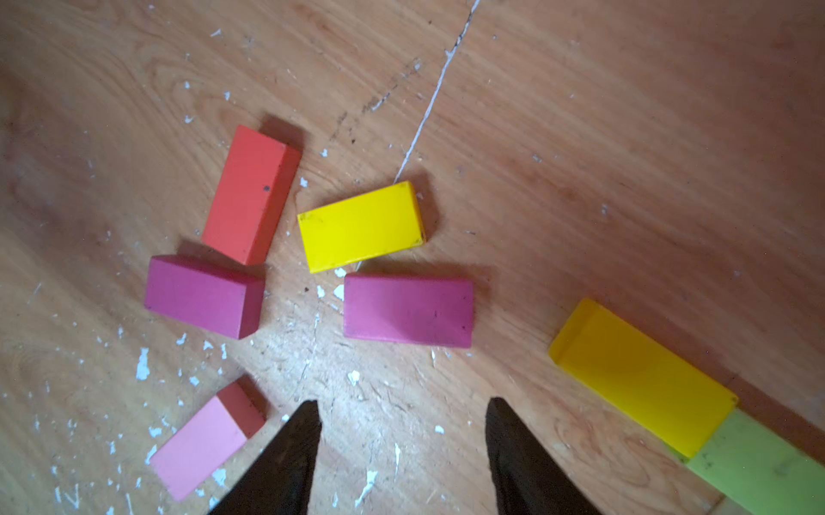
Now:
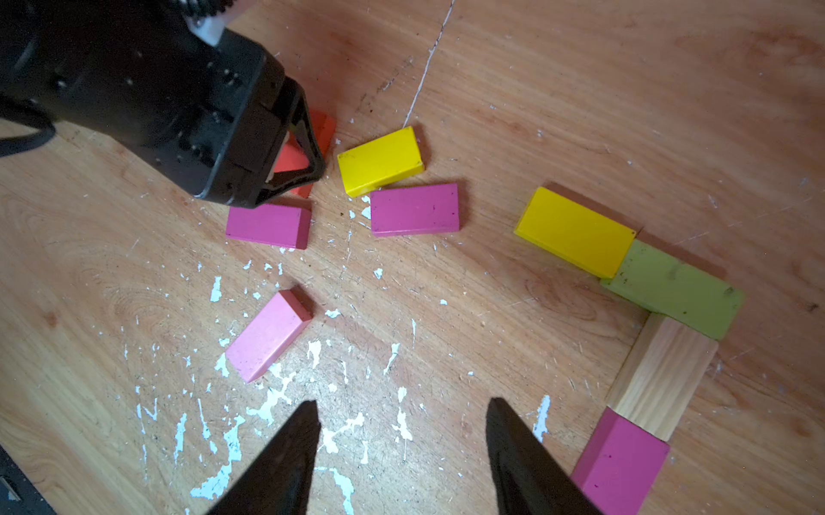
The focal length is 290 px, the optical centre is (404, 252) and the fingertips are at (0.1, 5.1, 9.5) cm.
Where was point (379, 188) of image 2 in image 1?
[358, 265]
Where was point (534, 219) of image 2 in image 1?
[582, 352]
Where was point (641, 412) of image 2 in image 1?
out of view
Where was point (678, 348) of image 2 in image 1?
out of view
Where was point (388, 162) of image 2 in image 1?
[372, 233]
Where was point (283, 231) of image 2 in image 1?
[222, 315]
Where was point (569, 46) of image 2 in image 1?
[671, 70]
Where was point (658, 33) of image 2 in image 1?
[822, 65]
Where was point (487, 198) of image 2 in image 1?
[514, 297]
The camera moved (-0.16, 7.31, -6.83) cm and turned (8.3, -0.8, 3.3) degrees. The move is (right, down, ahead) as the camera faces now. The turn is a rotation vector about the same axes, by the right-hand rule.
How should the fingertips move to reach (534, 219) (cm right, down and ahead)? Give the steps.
Match in image 1: (582, 352)
Lens distortion: small
Without the rotation = (582, 352) rotated by (-8.3, 0.8, -3.3) degrees = (606, 391)
Shift in y = 391 - 219 = 172 px
Pixels from centre = 391 - 252 = 139 px
Depth = (focal length * move down - pixels from centre * move ahead) / shift = (290 * 7.31 - 139 * (-6.83)) / 172 = (2119.9 - (-949.37)) / 172 = 3069.27 / 172 = 17.8 cm
Right of the camera = (x - centre x) * depth / focal length = (534 - 404) * 17.8 / 290 = 8.0 cm
Down from the camera = (y - centre y) * depth / focal length = (219 - 252) * 17.8 / 290 = -2.0 cm
Offset = (right, down, depth) - fingertips = (8.0, -2.0, 17.8) - (0.1, 5.1, 9.5) = (7.9, -7.1, 8.3) cm
Between the fingers? no
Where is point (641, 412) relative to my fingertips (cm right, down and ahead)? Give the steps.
Match in image 1: out of view, so can't triangulate
Depth by eye ≈ 16.5 cm
Right of the camera ≈ 13.5 cm
Down from the camera ≈ 8.5 cm
Offset = (right, down, depth) - fingertips = (13.5, 8.5, 16.5) - (0.1, 5.1, 9.5) = (13.4, 3.4, 7.0) cm
Between the fingers? no
